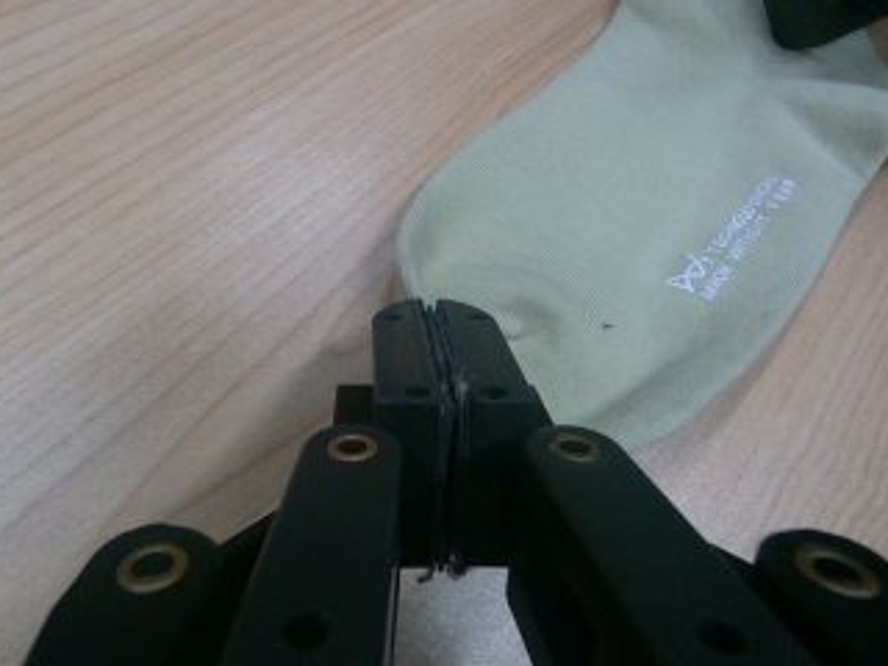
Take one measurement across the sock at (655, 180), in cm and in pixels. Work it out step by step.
Physical span ≈ 7.9 cm
Edge pixels: (553, 84), (794, 310)
Span in the image = √((794 − 553)² + (310 − 84)²) = 330 px
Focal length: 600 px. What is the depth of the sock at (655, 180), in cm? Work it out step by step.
Distance = focal length × physical span / span in the image = 600 × 7.9 / 330 = 14.4 cm
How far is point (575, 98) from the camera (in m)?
0.154
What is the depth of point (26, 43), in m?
0.135
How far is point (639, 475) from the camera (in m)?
0.065
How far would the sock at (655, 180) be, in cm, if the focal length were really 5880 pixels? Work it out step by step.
Distance = focal length × physical span / span in the image = 5880 × 7.9 / 330 = 140.8 cm
